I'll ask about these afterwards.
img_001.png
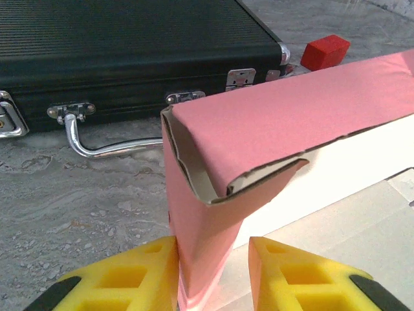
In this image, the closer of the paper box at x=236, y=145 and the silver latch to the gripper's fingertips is the paper box.
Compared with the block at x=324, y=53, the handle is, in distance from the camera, closer.
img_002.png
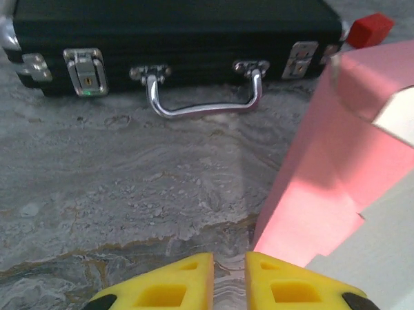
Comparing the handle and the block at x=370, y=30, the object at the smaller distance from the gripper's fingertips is the handle.
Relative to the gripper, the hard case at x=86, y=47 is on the left.
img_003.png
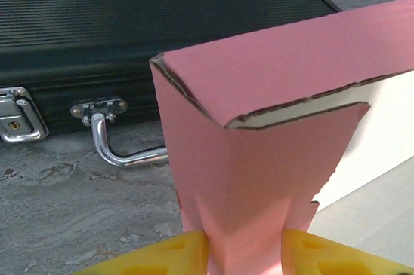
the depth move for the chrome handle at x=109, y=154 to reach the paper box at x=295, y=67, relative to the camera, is closer
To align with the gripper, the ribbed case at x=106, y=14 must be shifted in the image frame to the right.
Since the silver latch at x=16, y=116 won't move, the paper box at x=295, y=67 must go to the left in the image to meet it.
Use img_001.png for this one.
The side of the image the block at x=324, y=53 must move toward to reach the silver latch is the left.
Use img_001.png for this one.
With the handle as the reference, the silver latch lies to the right in the picture.
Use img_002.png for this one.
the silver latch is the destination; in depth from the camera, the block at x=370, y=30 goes closer
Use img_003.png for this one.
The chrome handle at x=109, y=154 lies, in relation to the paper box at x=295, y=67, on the left side of it in the image.
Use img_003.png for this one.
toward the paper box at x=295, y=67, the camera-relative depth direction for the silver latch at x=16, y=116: closer
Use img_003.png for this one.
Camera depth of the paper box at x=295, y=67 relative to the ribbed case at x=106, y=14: closer.
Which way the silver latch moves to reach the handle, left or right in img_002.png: right.
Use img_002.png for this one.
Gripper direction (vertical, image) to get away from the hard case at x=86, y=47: down.
